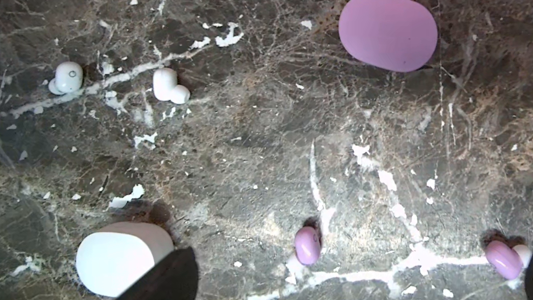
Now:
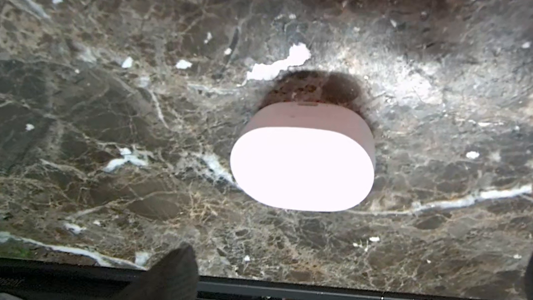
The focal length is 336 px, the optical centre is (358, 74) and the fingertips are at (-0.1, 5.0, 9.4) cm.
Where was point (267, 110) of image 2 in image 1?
[110, 225]
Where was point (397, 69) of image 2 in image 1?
[189, 201]
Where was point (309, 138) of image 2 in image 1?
[116, 240]
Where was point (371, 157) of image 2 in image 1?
[154, 255]
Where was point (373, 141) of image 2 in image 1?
[171, 250]
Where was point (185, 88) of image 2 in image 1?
[74, 213]
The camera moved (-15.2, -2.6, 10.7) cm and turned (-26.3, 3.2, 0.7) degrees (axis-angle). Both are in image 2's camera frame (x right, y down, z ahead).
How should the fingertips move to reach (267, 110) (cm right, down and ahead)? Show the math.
Match in image 1: (110, 225)
Lens distortion: small
Corrected for the turn = (110, 225) rotated by (26.3, -3.2, -0.7) degrees = (105, 67)
Parallax in x = 105 - 267 = -162 px
Pixels from centre = 105 - 358 = -253 px
Depth = (focal length * move right - pixels from centre * move ahead) / parallax = (336 * (-15.2) - (-253) * 10.7) / (-162) = (-5107.2 - (-2707.1)) / (-162) = -2400.1 / (-162) = 14.8 cm
Right of the camera = (x - centre x) * depth / focal length = (267 - 358) * 14.8 / 336 = -4.0 cm
Down from the camera = (y - centre y) * depth / focal length = (110 - 74) * 14.8 / 336 = 1.6 cm
From the fingertips = (right, down, depth) - fingertips = (-4.0, 1.6, 14.8) - (-0.1, 5.0, 9.4) = (-3.9, -3.4, 5.4) cm
Is that point where the fingertips would close? no
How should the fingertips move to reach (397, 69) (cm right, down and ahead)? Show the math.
Match in image 1: (189, 201)
Lens distortion: small
Corrected for the turn = (189, 201) rotated by (26.3, -3.2, -0.7) degrees = (177, 44)
Parallax in x = 177 - 397 = -220 px
Pixels from centre = 177 - 358 = -181 px
Depth = (focal length * move right - pixels from centre * move ahead) / parallax = (336 * (-15.2) - (-181) * 10.7) / (-220) = (-5107.2 - (-1936.7)) / (-220) = -3170.5 / (-220) = 14.4 cm
Right of the camera = (x - centre x) * depth / focal length = (397 - 358) * 14.4 / 336 = 1.7 cm
Down from the camera = (y - centre y) * depth / focal length = (69 - 74) * 14.4 / 336 = -0.2 cm
From the fingertips = (right, down, depth) - fingertips = (1.7, -0.2, 14.4) - (-0.1, 5.0, 9.4) = (1.8, -5.2, 5.0) cm
Is that point where the fingertips would close? no
